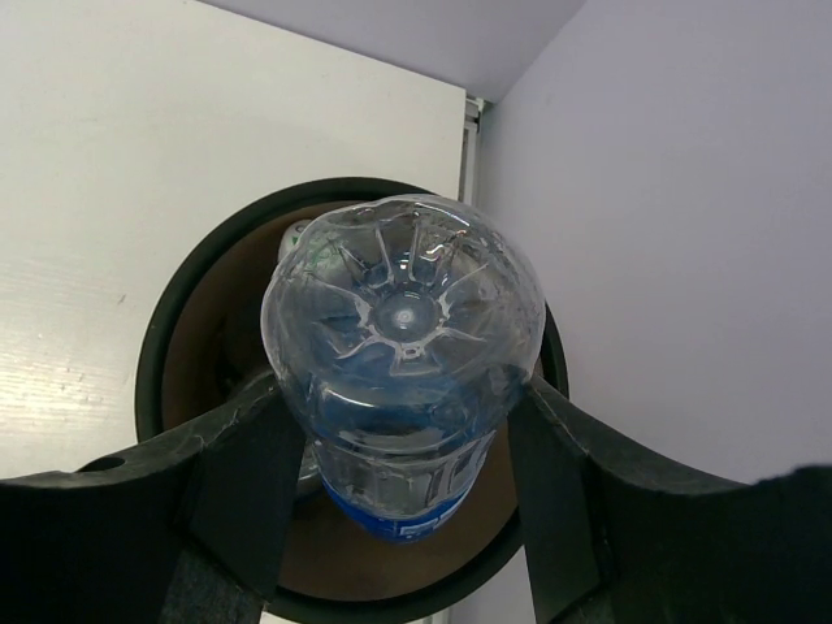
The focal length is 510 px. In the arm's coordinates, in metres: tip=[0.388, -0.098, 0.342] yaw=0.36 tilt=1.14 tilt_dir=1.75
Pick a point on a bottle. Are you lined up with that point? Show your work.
Bottle: at (403, 315)
Spot straight below the gripper: (407, 373)
Gap right in the picture: about -0.004 m
Gap up in the picture: about 0.015 m
Picture right, in the arm's axes = (cos(yaw), sin(yaw)) = (cos(0.36), sin(0.36)) = (0.936, 0.352)
Picture up, in the arm's axes = (-sin(yaw), cos(yaw)) = (-0.352, 0.936)
Move = gap right * picture right + gap up * picture up = -0.004 * (0.936, 0.352) + 0.015 * (-0.352, 0.936) = (-0.009, 0.013) m
Goal = tip + move = (0.388, -0.098) + (-0.009, 0.013) = (0.379, -0.085) m
Length of the move = sqrt((-0.009)^2 + 0.013^2) = 0.016 m
Lined up (within 0.02 m)? 0.016 < 0.02, so yes
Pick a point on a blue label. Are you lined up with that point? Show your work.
Blue label: at (411, 529)
Spot straight below the gripper: (407, 373)
Gap right in the picture: about 0.013 m
Gap up in the picture: about -0.049 m
Picture right, in the arm's axes = (cos(yaw), sin(yaw)) = (cos(0.36), sin(0.36)) = (0.936, 0.352)
Picture up, in the arm's axes = (-sin(yaw), cos(yaw)) = (-0.352, 0.936)
Move = gap right * picture right + gap up * picture up = 0.013 * (0.936, 0.352) + (-0.049) * (-0.352, 0.936) = (0.029, -0.041) m
Goal = tip + move = (0.388, -0.098) + (0.029, -0.041) = (0.417, -0.139) m
Length of the move = sqrt(0.029^2 + (-0.041)^2) = 0.050 m
Lined up (within 0.02 m)? 0.050 >= 0.02, so no
